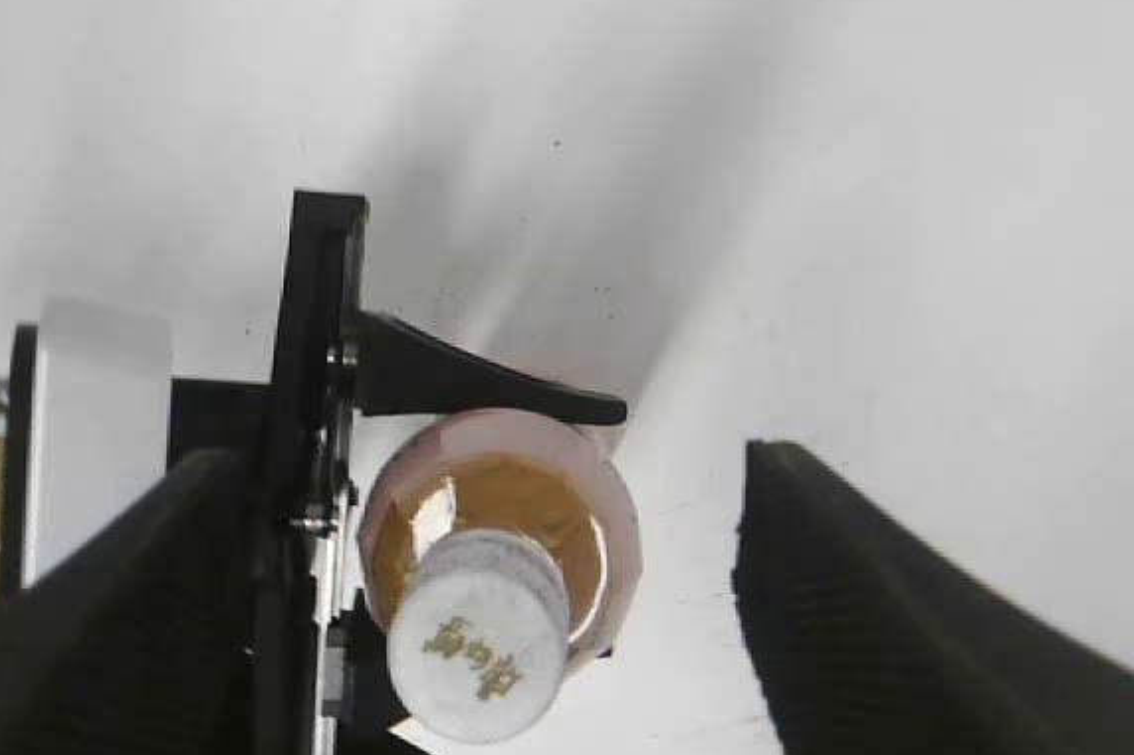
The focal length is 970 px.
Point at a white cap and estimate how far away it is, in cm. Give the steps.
Location: (480, 629)
Edge pixels: (477, 530), (477, 742)
Apparent span = 742 − 530 = 212 px
Real span ≈ 3.4 cm
Depth = focal length × real span / apparent span = 970 × 3.4 / 212 = 15.6 cm
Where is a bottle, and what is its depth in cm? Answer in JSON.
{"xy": [550, 583], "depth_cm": 16.2}
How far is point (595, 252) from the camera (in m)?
0.369
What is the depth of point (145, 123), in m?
0.379
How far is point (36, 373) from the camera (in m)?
0.164
